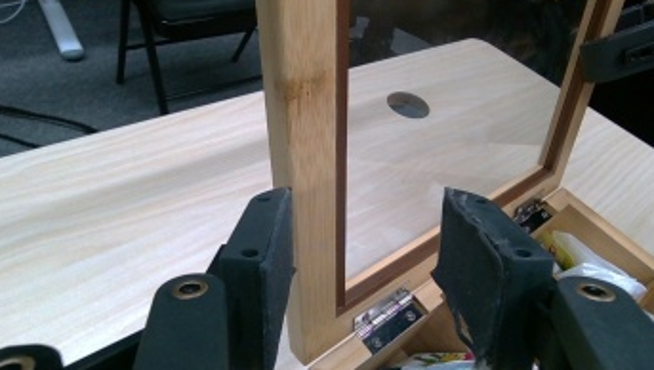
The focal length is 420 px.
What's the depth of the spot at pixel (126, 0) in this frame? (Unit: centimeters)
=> 102.9
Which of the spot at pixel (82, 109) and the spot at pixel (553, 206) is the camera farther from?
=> spot at pixel (82, 109)
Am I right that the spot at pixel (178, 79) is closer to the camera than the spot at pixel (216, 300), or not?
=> no
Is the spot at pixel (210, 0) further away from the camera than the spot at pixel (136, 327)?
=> yes
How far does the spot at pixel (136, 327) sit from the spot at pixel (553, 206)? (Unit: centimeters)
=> 27.9
